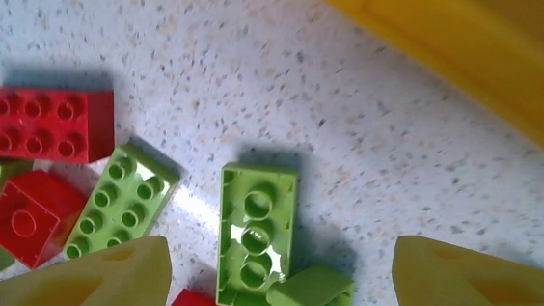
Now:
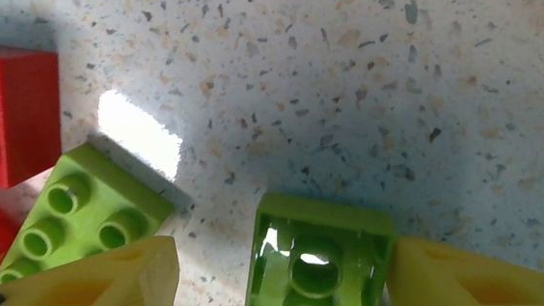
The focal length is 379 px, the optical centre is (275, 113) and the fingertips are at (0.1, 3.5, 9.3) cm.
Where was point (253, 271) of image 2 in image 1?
[222, 207]
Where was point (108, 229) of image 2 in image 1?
[142, 187]
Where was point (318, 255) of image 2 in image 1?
[261, 196]
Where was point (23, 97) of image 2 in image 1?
[97, 115]
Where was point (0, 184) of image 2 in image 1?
[84, 161]
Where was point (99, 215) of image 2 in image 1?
[137, 181]
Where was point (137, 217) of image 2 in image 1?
[158, 181]
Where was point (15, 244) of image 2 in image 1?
[90, 200]
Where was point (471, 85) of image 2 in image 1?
[337, 94]
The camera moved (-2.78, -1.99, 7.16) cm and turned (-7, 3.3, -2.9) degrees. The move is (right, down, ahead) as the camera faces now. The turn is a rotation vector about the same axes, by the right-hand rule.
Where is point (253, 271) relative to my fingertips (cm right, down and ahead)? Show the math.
Same point in image 1: (222, 207)
Lens distortion: small
Without the rotation = (222, 207) rotated by (7, -3.3, 2.9) degrees = (197, 156)
Shift in y = 156 - 271 = -115 px
Pixels from centre = 156 - 113 = 43 px
Depth = (focal length * move down - pixels from centre * move ahead) / shift = (379 * (-1.99) - 43 * 7.16) / (-115) = (-754.21 - 307.88) / (-115) = -1062.09 / (-115) = 9.2 cm
Right of the camera = (x - centre x) * depth / focal length = (253 - 275) * 9.2 / 379 = -0.5 cm
Down from the camera = (y - centre y) * depth / focal length = (271 - 113) * 9.2 / 379 = 3.8 cm
From the fingertips = (right, down, depth) - fingertips = (-0.5, 3.8, 9.2) - (0.1, 3.5, 9.3) = (-0.6, 0.3, -0.1) cm
Is that point where the fingertips would close? yes
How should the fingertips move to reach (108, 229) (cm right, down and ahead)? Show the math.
Same point in image 1: (142, 187)
Lens distortion: small
Without the rotation = (142, 187) rotated by (7, -3.3, 2.9) degrees = (117, 134)
Shift in y = 134 - 229 = -95 px
Pixels from centre = 134 - 113 = 21 px
Depth = (focal length * move down - pixels from centre * move ahead) / shift = (379 * (-1.99) - 21 * 7.16) / (-95) = (-754.21 - 150.36) / (-95) = -904.57 / (-95) = 9.5 cm
Right of the camera = (x - centre x) * depth / focal length = (108 - 275) * 9.5 / 379 = -4.2 cm
Down from the camera = (y - centre y) * depth / focal length = (229 - 113) * 9.5 / 379 = 2.9 cm
From the fingertips = (right, down, depth) - fingertips = (-4.2, 2.9, 9.5) - (0.1, 3.5, 9.3) = (-4.3, -0.6, 0.2) cm
Is that point where the fingertips would close? maybe
